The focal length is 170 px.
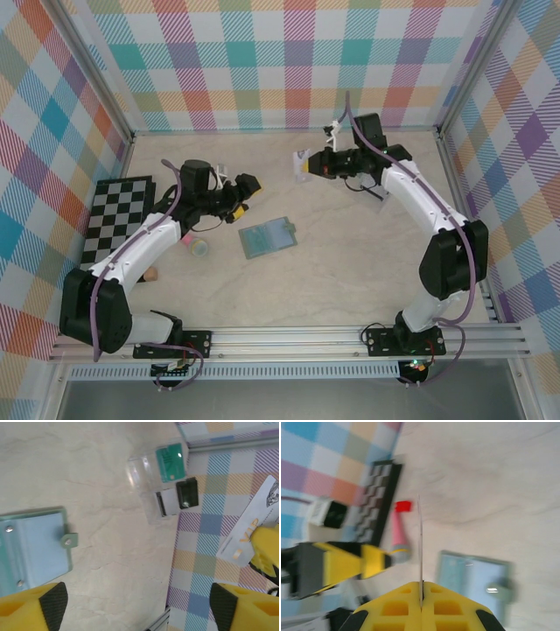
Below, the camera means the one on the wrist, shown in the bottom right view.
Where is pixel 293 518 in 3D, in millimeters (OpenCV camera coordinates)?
(-441, -32, 599)

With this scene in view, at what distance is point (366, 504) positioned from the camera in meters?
0.674

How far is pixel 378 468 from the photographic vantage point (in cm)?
64.6

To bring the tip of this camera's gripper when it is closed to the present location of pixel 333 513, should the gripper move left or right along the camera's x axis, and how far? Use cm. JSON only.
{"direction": "left", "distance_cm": 12.4}

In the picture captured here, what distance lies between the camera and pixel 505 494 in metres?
0.311

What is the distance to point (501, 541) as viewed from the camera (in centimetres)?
30.4

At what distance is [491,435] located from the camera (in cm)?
35.5

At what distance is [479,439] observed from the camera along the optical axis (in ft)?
1.232

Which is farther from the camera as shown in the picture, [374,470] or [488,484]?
[374,470]

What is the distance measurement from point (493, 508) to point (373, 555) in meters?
0.236

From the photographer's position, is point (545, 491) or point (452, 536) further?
point (452, 536)

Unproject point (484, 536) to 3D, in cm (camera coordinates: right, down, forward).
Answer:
(12.7, 1.8, 32.9)

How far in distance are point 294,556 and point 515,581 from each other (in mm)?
340

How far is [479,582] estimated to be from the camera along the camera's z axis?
1.018ft

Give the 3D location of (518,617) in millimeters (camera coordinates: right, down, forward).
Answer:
(156, 142, 264)

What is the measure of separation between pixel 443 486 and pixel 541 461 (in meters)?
0.211

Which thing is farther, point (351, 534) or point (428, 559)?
point (351, 534)

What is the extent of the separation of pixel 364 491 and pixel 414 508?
0.318 meters

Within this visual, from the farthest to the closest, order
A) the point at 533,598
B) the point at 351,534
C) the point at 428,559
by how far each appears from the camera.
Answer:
the point at 351,534
the point at 428,559
the point at 533,598

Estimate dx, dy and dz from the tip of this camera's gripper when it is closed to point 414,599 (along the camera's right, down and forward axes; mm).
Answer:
(-3, -5, -23)

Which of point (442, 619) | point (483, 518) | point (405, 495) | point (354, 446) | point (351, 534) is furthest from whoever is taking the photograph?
point (351, 534)

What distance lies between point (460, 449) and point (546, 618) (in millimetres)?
367

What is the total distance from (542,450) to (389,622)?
34.5 cm

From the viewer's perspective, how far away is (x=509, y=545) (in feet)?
0.957

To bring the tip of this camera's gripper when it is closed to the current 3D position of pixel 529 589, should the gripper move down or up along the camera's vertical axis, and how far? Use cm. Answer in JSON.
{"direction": "down", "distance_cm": 6.1}

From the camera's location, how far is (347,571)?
0.592ft

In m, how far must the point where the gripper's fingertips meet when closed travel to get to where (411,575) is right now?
0.388
